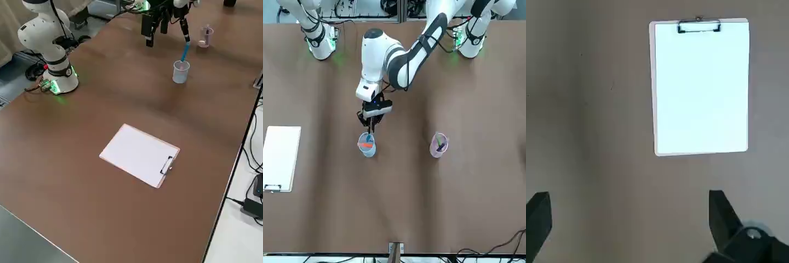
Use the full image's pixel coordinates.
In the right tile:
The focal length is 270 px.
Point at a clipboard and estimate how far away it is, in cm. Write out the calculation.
Position in the image: (700, 86)
Endpoints: (698, 19), (704, 153)
Apparent size = sqrt((704 - 698)^2 + (153 - 19)^2) = 134 px
True size ≈ 30.8 cm
Depth = focal length * true size / apparent size = 270 * 30.8 / 134 = 62.1 cm
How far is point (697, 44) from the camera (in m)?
0.603
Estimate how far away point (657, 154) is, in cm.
63.4
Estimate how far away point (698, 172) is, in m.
0.642
